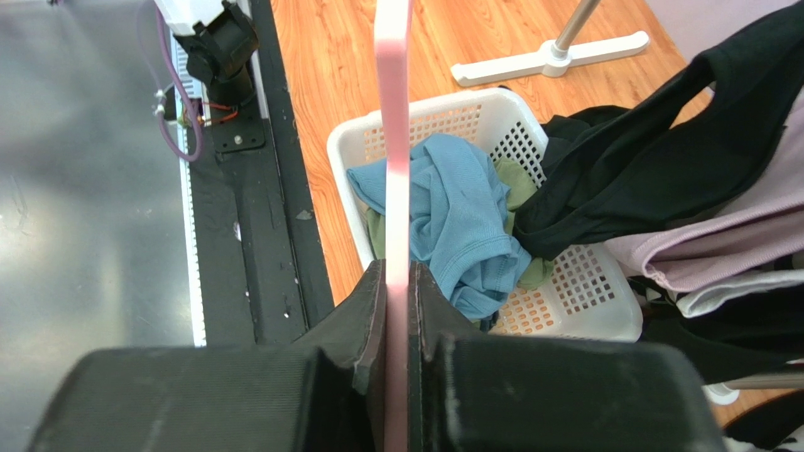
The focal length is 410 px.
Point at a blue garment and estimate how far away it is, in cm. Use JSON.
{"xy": [475, 258], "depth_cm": 39.2}
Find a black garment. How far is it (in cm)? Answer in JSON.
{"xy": [643, 173], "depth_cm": 37.6}
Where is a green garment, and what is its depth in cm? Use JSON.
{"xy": [512, 174], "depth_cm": 51.8}
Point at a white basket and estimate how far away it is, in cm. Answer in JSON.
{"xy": [581, 306], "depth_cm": 49.1}
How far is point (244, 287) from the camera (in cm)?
50.3
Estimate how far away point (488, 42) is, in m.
0.706
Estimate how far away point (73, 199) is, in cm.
53.0
